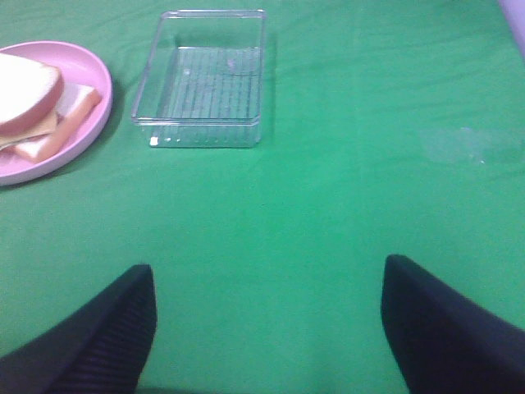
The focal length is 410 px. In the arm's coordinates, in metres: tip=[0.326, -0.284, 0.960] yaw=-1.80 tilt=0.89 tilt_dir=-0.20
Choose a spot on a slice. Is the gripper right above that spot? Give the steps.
Slice: at (31, 84)
Going straight down, the gripper lands at: (264, 371)
Gap right in the picture ≈ -0.250 m
Gap up in the picture ≈ 0.282 m
Picture right, in the arm's axes = (cos(yaw), sin(yaw)) = (cos(-1.80), sin(-1.80)) = (-0.227, -0.974)
Picture up, in the arm's axes = (-sin(yaw), cos(yaw)) = (0.974, -0.227)
Move = gap right × picture right + gap up × picture up = -0.250 × (-0.227, -0.974) + 0.282 × (0.974, -0.227) = (0.331, 0.179) m
New position = tip + move = (0.326, -0.284) + (0.331, 0.179) = (0.657, -0.105) m
Distance to move = √(0.331² + 0.179²) = 0.376 m
Lined up (within 0.02 m)? 0.376 ≥ 0.02, so no
